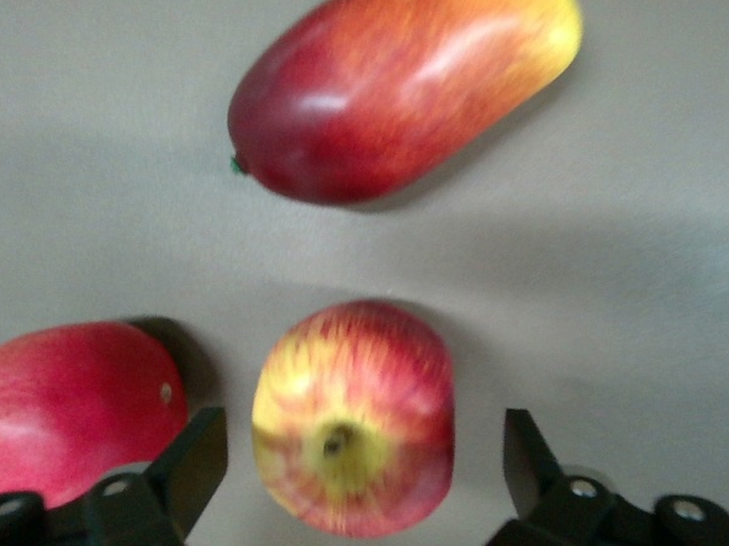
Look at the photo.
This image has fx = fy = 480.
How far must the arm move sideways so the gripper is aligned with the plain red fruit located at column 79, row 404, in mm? 92 millimetres to the left
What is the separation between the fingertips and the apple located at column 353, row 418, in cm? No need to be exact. 3 centimetres
